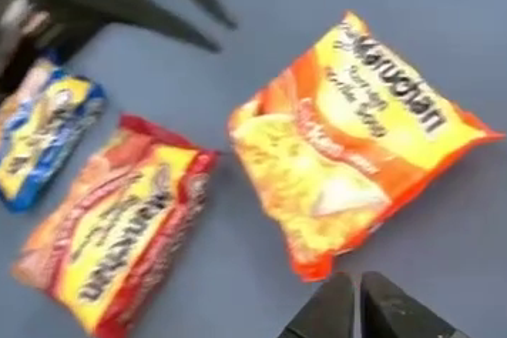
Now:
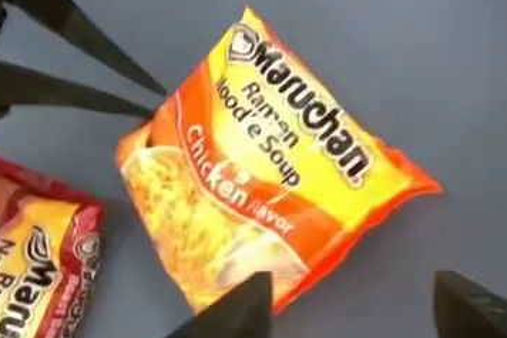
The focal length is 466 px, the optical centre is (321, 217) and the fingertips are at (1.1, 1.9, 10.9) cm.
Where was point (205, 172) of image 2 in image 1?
[307, 130]
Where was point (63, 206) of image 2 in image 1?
[185, 150]
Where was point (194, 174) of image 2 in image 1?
[298, 133]
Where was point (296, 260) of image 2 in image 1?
[380, 194]
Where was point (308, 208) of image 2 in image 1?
[392, 156]
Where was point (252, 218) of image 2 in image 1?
[345, 163]
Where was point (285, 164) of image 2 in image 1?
[375, 123]
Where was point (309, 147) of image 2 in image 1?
[396, 109]
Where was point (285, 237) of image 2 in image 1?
[371, 177]
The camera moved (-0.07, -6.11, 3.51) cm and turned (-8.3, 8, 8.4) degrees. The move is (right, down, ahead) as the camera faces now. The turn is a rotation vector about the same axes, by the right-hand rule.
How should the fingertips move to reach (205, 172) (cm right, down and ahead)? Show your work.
In image 1: (307, 130)
Lens distortion: small
With the camera's turn undone = (307, 130) rotated by (8.3, -8, -8.4) degrees = (221, 64)
Shift in y = 64 - 172 = -108 px
Pixels from centre = 64 - 217 = -153 px
Depth = (focal length · move down - pixels from centre · move ahead) / shift = (466 · (-6.11) - (-153) · 3.51) / (-108) = (-2847.26 - (-537.03)) / (-108) = -2310.23 / (-108) = 21.4 cm
Right of the camera = (x - centre x) · depth / focal length = (205 - 321) · 21.4 / 466 = -5.3 cm
Down from the camera = (y - centre y) · depth / focal length = (172 - 217) · 21.4 / 466 = -2.1 cm
Offset = (right, down, depth) - fingertips = (-5.3, -2.1, 21.4) - (1.1, 1.9, 10.9) = (-6.4, -4.0, 10.5) cm
Would closing now pinch that exact spot? no
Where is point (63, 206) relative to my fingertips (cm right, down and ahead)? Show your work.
In image 1: (185, 150)
Lens distortion: small
With the camera's turn undone = (185, 150) rotated by (8.3, -8, -8.4) degrees = (91, 101)
Shift in y = 101 - 206 = -105 px
Pixels from centre = 101 - 217 = -116 px
Depth = (focal length · move down - pixels from centre · move ahead) / shift = (466 · (-6.11) - (-116) · 3.51) / (-105) = (-2847.26 - (-407.16)) / (-105) = -2440.1 / (-105) = 23.2 cm
Right of the camera ≈ -13.0 cm
Down from the camera ≈ -0.6 cm
Offset = (right, down, depth) - fingertips = (-13.0, -0.6, 23.2) - (1.1, 1.9, 10.9) = (-14.1, -2.5, 12.3) cm
Would closing now pinch that exact spot? no
